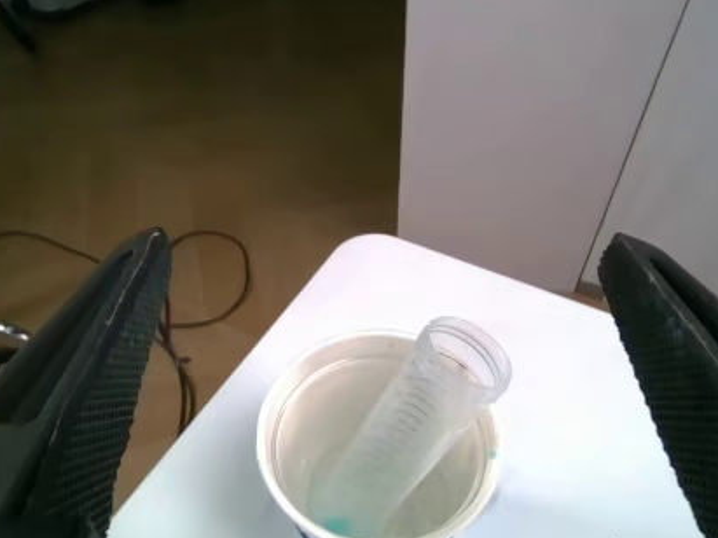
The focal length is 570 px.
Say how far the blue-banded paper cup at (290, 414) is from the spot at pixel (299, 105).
1.854 m
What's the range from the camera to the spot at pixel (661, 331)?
I'd say 0.102 m.
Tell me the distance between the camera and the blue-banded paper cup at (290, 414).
That's 0.182 m.
